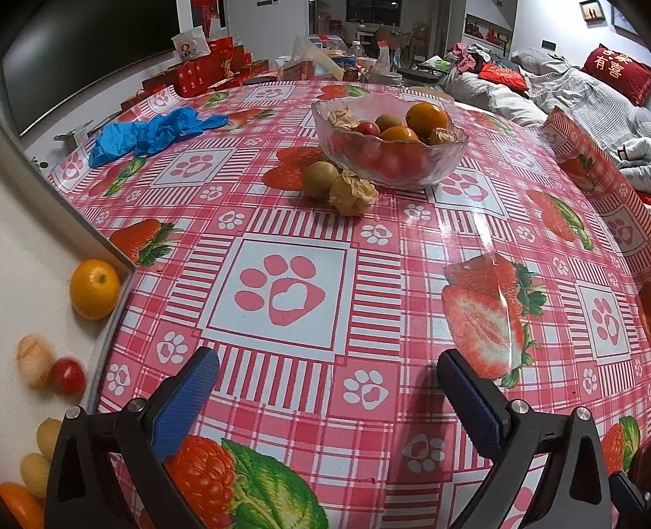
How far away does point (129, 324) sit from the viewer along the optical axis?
120 mm

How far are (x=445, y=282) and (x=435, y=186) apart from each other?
3.91 inches

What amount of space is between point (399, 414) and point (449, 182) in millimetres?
189

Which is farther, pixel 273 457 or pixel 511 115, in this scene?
pixel 511 115

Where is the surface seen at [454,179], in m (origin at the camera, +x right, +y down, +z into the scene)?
(0.115, -0.077, 0.206)

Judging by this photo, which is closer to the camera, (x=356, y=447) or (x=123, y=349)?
(x=356, y=447)

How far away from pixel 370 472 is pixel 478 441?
0.152 feet

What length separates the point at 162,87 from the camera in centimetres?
113.1

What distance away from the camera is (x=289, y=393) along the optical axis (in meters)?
0.103

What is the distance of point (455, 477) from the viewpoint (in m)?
0.074

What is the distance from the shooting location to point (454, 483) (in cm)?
7.3

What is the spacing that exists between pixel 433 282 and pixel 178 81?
2.013 m

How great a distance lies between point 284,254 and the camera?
5.98 inches

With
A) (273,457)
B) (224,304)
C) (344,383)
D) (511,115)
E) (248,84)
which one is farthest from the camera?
(511,115)

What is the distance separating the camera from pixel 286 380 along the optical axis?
107 mm

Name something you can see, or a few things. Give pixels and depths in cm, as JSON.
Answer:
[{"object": "green fruit", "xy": [320, 180], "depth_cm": 16.8}, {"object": "strawberry-print tablecloth", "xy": [290, 290], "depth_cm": 13.6}]

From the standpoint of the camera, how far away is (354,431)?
0.093 metres

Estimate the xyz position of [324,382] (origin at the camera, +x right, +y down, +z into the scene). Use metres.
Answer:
(-0.001, 0.052, 0.106)
